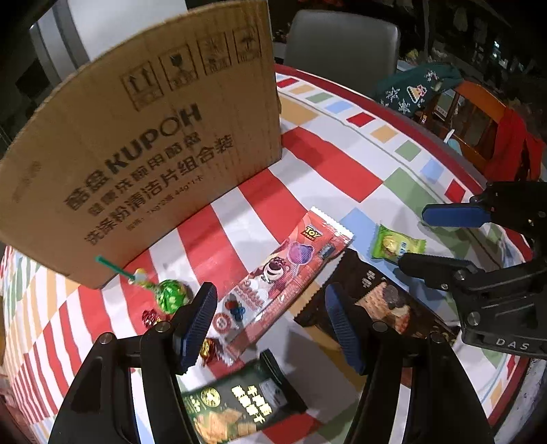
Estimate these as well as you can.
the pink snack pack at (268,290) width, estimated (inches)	1.3
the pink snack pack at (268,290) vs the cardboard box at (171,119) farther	pink snack pack
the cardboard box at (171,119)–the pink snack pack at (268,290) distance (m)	0.121
